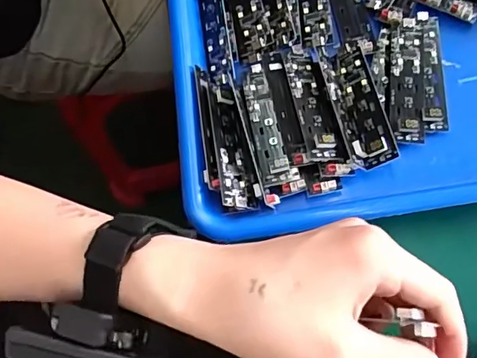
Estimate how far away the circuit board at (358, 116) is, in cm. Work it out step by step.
Opposite edges: (339, 52), (379, 166)
Real size ≈ 8.1 cm
Size in pixels = √((379 - 339)² + (166 - 52)²) = 121 px
Focal length ≈ 490 px
Depth = focal length × real size / size in pixels = 490 × 8.1 / 121 = 32.8 cm
